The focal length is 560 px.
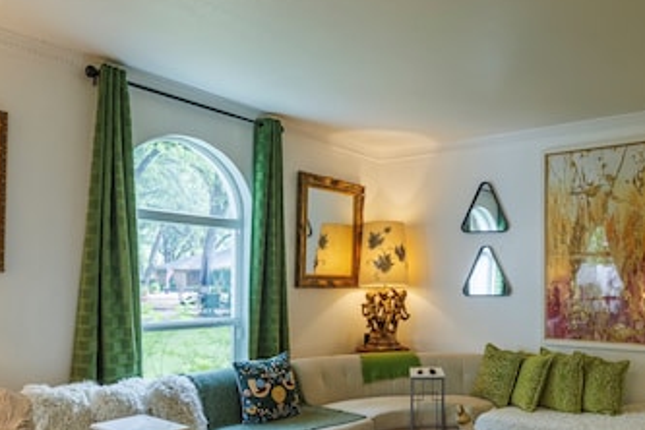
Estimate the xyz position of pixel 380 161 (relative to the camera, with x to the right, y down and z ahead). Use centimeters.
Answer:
(61, -52, 564)

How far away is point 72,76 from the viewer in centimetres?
369

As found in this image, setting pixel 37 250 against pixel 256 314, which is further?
pixel 256 314

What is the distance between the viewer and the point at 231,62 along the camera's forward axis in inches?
142

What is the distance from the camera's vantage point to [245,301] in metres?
4.47

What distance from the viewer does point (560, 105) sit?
3.91 metres

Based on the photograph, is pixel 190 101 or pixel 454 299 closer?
pixel 190 101

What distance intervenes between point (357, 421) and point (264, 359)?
912 millimetres

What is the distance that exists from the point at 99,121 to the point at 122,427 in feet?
5.96

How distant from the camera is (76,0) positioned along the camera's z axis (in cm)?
298

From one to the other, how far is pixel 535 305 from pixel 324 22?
2875mm

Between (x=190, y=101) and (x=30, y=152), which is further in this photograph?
(x=190, y=101)

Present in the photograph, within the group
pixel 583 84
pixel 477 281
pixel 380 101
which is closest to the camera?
pixel 583 84

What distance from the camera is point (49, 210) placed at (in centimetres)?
353

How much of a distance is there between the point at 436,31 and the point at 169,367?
9.30 feet

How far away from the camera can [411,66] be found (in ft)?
11.2

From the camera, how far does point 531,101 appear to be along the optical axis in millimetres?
3872

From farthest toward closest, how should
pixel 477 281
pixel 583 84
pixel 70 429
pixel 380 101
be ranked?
pixel 477 281 → pixel 380 101 → pixel 583 84 → pixel 70 429

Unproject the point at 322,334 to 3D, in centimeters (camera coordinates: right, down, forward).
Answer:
(2, 107, 494)

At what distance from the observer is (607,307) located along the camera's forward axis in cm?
398

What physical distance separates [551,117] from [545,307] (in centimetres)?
154

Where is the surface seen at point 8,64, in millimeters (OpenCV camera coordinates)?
(-1625, -773, 3467)

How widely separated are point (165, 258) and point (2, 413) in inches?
94.8
